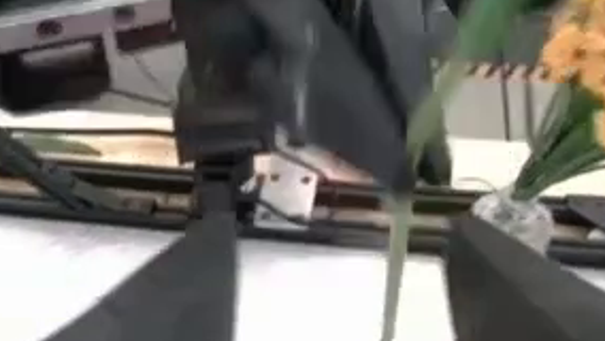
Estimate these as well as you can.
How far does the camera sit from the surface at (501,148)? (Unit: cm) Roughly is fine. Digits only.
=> 76
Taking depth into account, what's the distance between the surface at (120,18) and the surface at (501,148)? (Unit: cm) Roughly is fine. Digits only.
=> 63
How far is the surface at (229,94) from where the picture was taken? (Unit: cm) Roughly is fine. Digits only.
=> 20
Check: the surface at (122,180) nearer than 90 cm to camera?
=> yes
